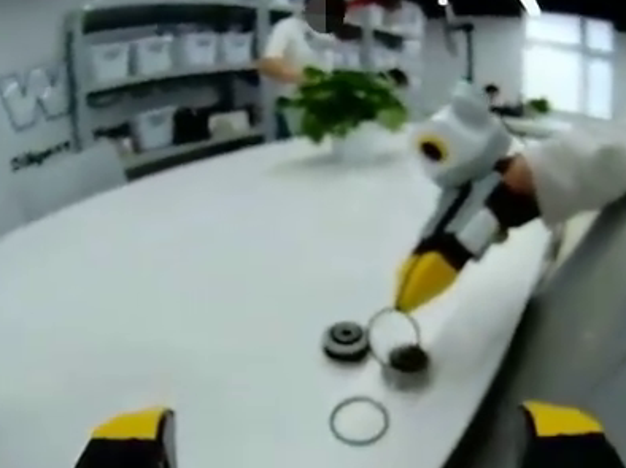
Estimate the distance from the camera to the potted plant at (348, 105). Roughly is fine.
It's roughly 0.88 m from the lens.
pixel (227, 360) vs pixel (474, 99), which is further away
Pixel (227, 360) sits farther back.
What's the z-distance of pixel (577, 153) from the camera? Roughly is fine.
Estimated at 0.23 m.
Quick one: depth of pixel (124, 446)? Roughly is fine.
It's 0.07 m away.
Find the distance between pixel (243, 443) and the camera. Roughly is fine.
It's about 0.21 m away.
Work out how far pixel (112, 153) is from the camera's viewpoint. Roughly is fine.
I'd say 1.14 m.
